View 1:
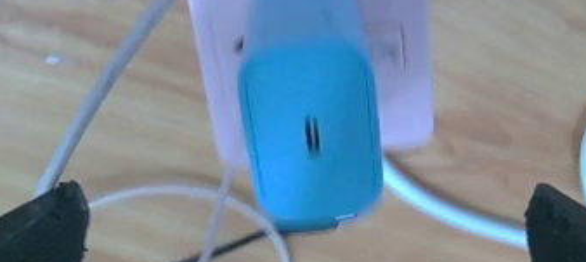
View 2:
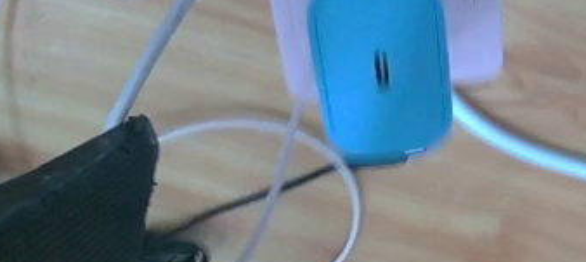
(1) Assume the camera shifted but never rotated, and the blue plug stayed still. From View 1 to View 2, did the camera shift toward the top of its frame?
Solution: No.
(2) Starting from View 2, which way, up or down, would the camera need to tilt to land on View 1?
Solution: Up.
